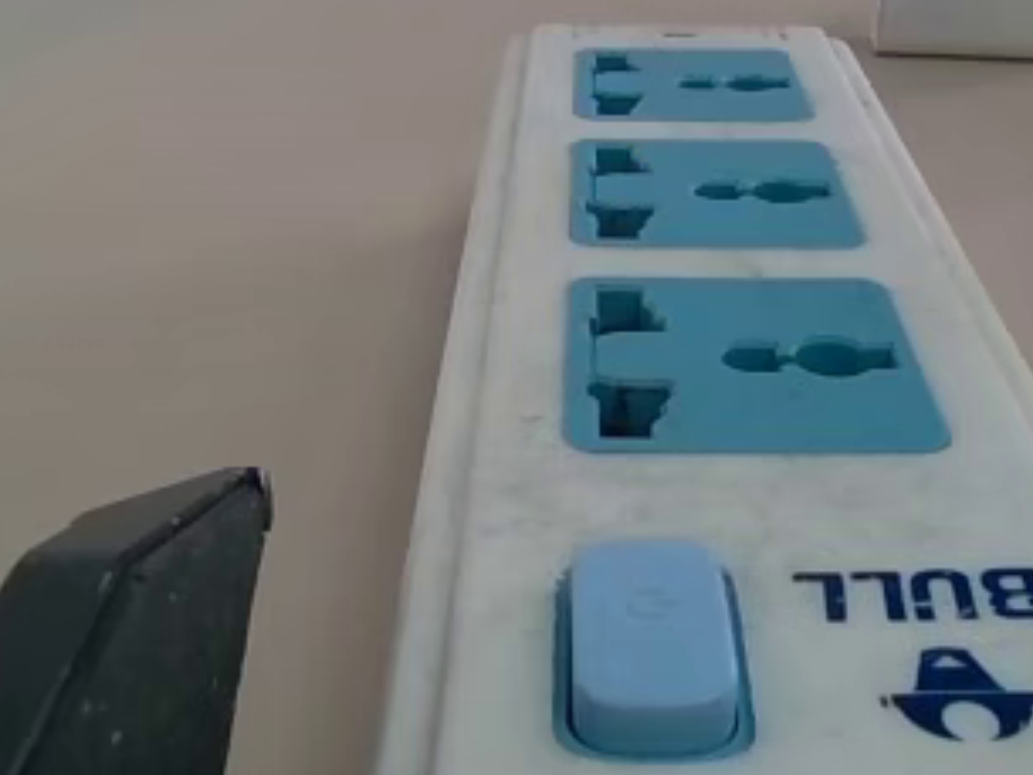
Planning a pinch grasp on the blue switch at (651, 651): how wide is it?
1.2 centimeters
